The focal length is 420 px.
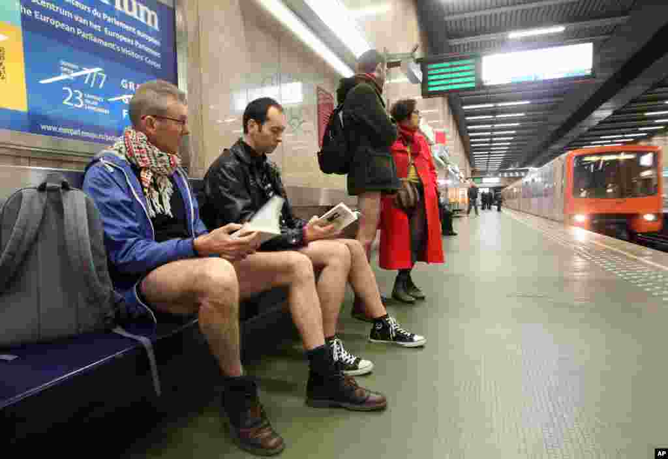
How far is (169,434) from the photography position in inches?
58.7

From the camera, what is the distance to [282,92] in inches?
172

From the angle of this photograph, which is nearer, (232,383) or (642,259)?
(232,383)

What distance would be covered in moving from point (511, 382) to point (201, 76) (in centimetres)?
264

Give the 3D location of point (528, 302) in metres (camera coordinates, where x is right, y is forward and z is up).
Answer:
(1.46, 3.19, -0.55)

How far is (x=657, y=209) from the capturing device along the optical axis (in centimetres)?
973

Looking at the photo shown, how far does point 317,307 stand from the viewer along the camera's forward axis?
1.68 m

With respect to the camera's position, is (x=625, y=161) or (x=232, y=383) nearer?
(x=232, y=383)

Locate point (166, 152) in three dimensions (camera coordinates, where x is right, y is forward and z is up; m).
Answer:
(-0.65, 1.64, 0.30)

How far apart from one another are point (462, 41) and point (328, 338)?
13092mm

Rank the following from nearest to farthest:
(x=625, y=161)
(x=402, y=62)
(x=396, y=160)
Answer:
1. (x=396, y=160)
2. (x=402, y=62)
3. (x=625, y=161)

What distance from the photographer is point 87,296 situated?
1.25 m

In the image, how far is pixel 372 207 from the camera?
282cm

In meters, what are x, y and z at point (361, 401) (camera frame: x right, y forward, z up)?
(0.11, 1.62, -0.66)

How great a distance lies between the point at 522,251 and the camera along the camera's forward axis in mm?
6152

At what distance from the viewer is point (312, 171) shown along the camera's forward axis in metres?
5.22

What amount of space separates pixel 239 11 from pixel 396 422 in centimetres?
336

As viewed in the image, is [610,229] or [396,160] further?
[610,229]

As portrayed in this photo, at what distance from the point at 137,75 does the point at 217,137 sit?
0.85m

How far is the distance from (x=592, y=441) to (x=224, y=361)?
4.13ft

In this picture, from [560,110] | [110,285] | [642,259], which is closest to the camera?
[110,285]

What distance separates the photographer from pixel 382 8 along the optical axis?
7.33m

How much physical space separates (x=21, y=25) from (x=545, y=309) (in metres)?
3.34
